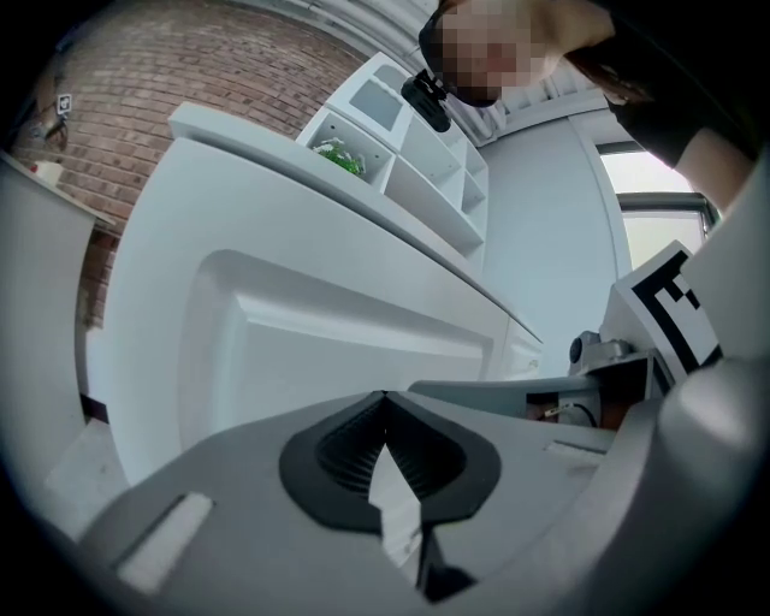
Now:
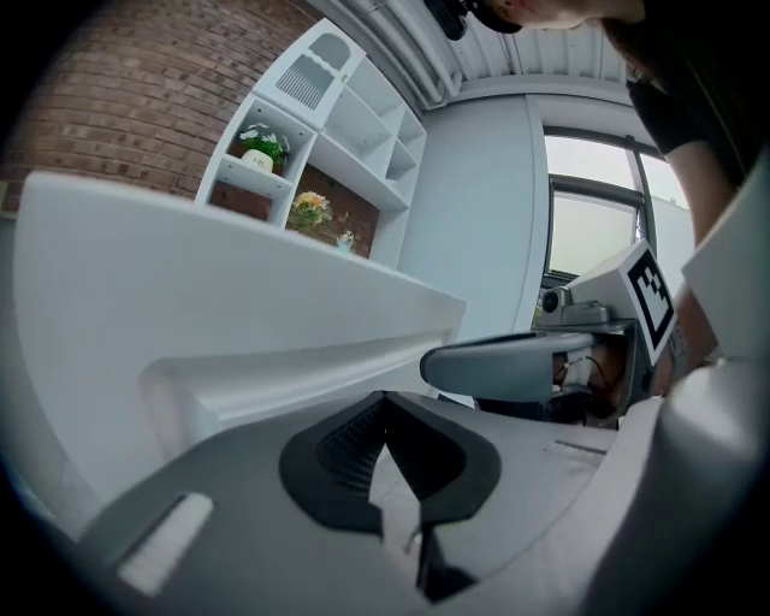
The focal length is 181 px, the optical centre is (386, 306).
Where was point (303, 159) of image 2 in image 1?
[382, 183]
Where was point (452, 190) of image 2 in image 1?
[524, 221]
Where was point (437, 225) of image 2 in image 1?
[513, 260]
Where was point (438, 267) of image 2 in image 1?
[521, 307]
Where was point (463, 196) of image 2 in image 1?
[537, 227]
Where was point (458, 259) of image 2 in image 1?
[544, 296]
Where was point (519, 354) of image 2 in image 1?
moved
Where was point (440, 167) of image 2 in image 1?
[506, 200]
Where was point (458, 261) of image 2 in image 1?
[544, 299]
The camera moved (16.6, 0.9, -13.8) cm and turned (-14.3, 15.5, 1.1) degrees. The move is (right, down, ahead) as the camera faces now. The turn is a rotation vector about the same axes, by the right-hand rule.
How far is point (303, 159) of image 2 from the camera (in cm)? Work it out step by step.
Same point in image 1: (382, 183)
Lens distortion: too large to triangulate
Depth by eye ≈ 52.4 cm
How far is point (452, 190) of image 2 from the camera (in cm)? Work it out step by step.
Same point in image 1: (524, 221)
Lens distortion: too large to triangulate
Depth by eye ≈ 123.7 cm
